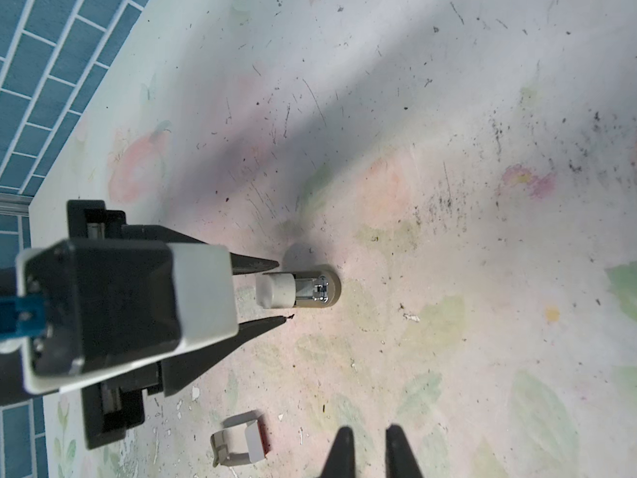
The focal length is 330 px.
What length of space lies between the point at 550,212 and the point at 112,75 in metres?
0.620

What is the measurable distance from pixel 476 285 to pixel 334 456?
0.463 feet

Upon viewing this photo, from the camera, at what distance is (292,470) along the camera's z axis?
26.8cm

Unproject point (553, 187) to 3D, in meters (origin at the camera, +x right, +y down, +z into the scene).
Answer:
(0.127, -0.026, 0.161)

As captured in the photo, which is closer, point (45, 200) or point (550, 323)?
point (550, 323)

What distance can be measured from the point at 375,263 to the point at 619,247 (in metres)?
0.139

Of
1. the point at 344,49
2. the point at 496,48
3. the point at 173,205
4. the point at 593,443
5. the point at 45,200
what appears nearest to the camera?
the point at 593,443

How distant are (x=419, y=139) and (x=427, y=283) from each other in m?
0.090

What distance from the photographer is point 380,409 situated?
219 millimetres

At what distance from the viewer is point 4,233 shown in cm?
81.4

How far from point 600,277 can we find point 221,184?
326mm

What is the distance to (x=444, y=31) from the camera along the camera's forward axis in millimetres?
210

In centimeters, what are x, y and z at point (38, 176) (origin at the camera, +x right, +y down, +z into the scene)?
(-58.4, -12.2, 79.8)

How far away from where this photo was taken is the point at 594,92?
0.153 m

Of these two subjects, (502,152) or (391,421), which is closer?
(502,152)

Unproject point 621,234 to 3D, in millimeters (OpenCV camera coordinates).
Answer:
(148, -3, 141)

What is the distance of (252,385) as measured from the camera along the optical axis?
0.307 m

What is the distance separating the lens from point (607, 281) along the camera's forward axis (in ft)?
0.468

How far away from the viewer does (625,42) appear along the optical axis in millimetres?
147

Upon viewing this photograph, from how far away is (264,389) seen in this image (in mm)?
296

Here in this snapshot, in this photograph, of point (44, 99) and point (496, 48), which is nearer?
point (496, 48)

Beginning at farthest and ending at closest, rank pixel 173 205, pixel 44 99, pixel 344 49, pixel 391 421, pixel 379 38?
1. pixel 44 99
2. pixel 173 205
3. pixel 344 49
4. pixel 379 38
5. pixel 391 421

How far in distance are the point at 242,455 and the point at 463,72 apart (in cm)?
34.5
